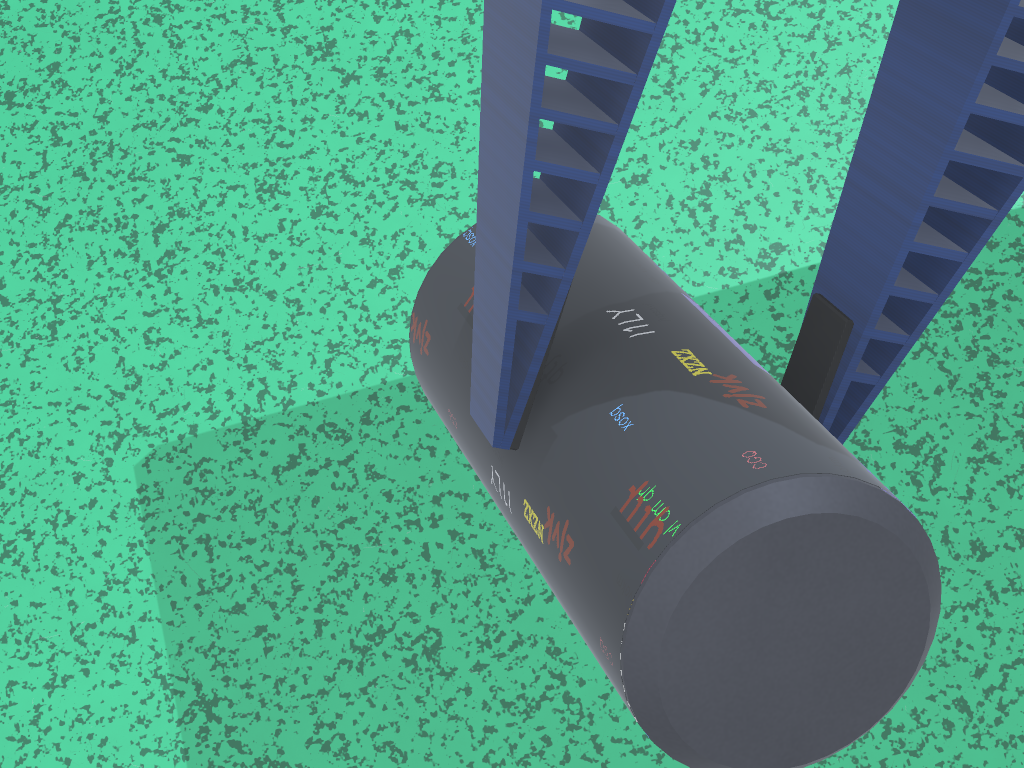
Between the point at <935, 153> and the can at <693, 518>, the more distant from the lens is the point at <935, 153>.
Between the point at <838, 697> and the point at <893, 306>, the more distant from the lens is the point at <893, 306>.
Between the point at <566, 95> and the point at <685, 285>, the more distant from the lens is the point at <685, 285>.
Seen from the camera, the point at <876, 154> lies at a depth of 36 cm.
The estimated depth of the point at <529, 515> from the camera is 35 cm.
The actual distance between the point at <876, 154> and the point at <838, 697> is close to 10 cm.
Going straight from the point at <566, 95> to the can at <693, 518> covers 8 cm.
